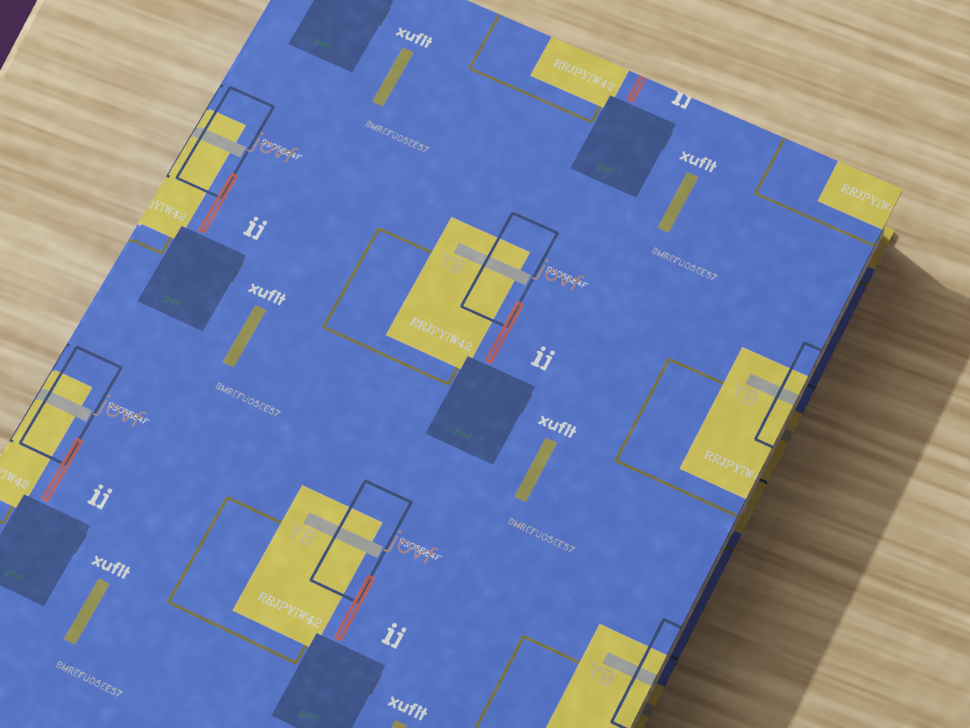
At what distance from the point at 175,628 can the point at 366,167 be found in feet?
0.32

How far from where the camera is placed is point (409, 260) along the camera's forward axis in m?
0.70

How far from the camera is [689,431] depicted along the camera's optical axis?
0.68 meters

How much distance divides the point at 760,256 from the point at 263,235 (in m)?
0.09

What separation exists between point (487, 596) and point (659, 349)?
58mm

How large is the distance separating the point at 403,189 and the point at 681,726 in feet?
0.38

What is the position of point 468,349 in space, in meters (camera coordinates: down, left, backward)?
(-0.003, 0.003, -0.692)

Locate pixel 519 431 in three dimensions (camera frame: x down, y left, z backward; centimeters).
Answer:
(1.2, -0.6, -68.5)

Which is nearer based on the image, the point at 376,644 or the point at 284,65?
the point at 376,644

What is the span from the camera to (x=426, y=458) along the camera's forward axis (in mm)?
683

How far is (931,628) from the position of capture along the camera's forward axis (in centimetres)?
68.9

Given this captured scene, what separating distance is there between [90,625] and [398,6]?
0.451 ft

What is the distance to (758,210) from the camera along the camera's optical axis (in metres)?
0.70

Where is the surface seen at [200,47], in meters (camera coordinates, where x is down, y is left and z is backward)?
(-0.063, 0.056, -0.739)

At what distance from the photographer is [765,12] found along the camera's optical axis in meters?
0.74

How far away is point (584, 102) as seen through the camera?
71.2 cm

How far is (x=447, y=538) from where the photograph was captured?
0.68 meters

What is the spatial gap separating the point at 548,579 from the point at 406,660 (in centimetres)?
3.0

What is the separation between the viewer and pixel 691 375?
0.69 meters
